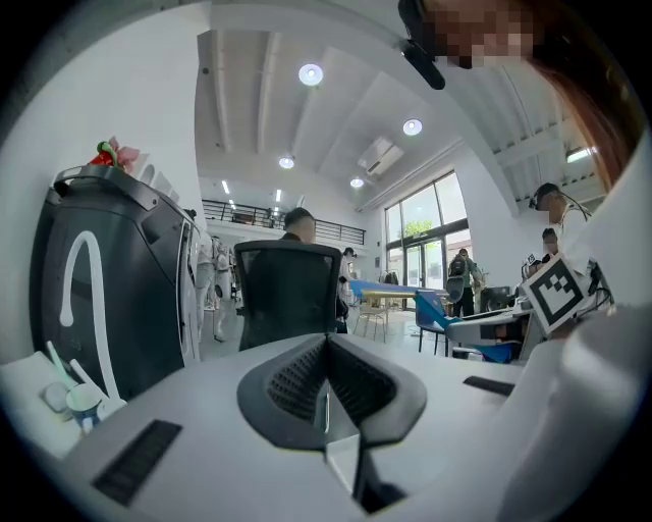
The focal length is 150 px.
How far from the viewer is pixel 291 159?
15.880ft

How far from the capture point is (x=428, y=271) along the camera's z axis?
15.319ft

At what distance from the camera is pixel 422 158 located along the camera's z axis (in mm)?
4208

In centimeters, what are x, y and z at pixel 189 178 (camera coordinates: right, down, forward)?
(-240.6, -142.4, 204.3)

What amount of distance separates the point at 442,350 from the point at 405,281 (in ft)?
12.968

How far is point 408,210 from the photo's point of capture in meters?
5.689

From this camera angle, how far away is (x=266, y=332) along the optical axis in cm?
69.8

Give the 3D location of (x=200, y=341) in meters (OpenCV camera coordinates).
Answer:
(-1.538, 1.016, 1.461)

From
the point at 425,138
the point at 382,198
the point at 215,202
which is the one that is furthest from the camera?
the point at 382,198

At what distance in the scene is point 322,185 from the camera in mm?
6654

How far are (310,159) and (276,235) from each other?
11.563 ft

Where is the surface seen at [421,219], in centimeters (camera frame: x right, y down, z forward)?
(354.0, -144.1, 507.9)

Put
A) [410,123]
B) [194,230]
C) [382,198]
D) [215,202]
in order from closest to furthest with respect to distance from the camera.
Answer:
[194,230]
[410,123]
[215,202]
[382,198]

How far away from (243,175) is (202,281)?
551.0 centimetres

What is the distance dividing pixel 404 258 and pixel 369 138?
4631 mm

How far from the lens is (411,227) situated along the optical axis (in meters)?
5.472

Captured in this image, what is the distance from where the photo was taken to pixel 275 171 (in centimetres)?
576.9

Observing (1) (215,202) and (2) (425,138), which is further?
(1) (215,202)

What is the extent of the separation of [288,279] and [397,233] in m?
6.332

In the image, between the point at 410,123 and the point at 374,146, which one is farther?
the point at 374,146

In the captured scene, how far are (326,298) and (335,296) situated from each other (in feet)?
0.139

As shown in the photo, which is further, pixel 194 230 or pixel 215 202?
pixel 215 202

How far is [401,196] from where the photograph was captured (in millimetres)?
5693
